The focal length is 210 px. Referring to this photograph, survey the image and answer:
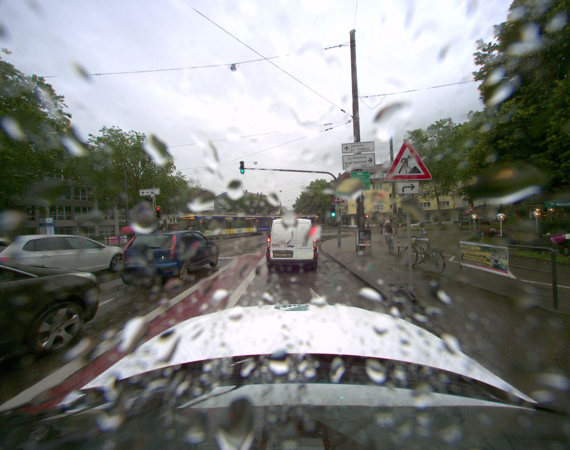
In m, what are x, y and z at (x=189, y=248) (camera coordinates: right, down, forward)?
(-2.90, 0.70, 6.21)

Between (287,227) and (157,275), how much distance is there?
3.86 meters

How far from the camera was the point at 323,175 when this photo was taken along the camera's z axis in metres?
11.9

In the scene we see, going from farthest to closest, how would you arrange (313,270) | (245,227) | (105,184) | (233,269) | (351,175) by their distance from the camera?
(105,184), (245,227), (351,175), (233,269), (313,270)

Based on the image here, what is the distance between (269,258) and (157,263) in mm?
3108

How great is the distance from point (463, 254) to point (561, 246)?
924 cm

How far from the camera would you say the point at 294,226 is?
7.00 m

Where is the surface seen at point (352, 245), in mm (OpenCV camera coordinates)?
(4641, 1533, 15580)

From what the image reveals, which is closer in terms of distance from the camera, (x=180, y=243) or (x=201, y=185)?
(x=180, y=243)

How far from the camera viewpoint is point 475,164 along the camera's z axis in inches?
649

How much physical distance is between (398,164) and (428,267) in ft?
14.6

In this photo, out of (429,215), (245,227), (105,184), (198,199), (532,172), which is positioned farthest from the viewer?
(198,199)

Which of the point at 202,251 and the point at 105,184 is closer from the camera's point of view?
the point at 202,251

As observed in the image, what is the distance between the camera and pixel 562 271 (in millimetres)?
7485

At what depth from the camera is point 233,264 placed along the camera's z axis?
8464 millimetres

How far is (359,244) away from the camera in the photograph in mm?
11582

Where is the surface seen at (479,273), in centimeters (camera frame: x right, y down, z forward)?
(624, 160, 700)

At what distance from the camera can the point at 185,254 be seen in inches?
236

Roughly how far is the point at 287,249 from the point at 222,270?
2.49 meters

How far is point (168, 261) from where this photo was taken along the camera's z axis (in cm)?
559

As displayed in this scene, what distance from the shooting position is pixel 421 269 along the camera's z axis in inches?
259

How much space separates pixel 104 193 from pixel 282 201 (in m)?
39.8
